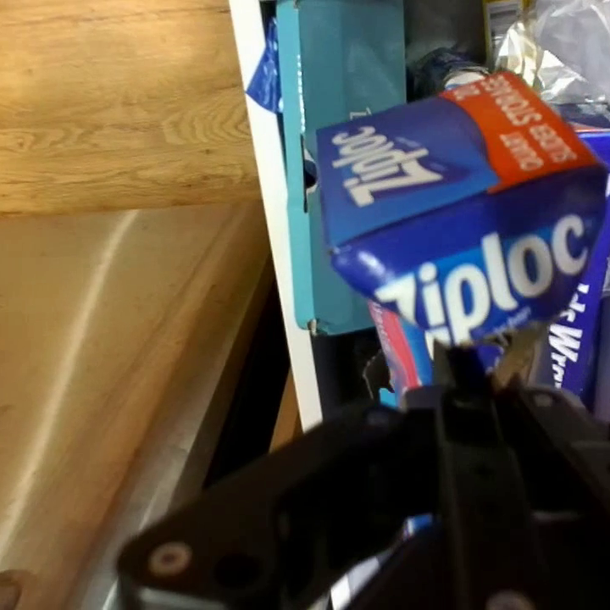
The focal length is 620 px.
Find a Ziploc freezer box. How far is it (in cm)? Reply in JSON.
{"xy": [462, 179], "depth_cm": 12.3}
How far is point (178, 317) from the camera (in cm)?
60.4
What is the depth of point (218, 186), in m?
0.988
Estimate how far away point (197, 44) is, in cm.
88.7
